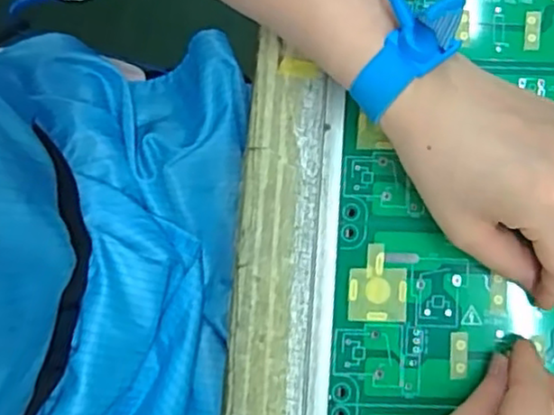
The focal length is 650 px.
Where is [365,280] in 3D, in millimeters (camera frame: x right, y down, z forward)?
(45, 35, 327)

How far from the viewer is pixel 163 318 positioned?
0.477m

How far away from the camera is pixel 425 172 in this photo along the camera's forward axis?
277 millimetres

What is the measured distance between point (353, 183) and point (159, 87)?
0.252m

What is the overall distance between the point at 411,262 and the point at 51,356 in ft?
0.752

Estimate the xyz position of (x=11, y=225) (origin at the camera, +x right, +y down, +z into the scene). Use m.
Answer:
(-0.108, 0.005, 0.310)

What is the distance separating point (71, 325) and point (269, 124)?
7.44 inches

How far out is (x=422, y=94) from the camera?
0.269 meters

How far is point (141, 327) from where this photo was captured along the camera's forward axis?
17.76 inches

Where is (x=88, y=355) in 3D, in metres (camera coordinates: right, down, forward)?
(-0.105, 0.083, 0.433)

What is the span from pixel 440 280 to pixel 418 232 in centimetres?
2.6

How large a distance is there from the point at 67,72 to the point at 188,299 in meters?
0.181

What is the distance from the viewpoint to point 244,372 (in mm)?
322

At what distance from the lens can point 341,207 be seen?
1.087 ft

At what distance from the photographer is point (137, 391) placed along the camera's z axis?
484 millimetres

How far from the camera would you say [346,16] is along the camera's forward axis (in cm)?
27.8

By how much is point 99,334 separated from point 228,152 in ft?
0.463

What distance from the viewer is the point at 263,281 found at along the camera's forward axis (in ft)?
1.067
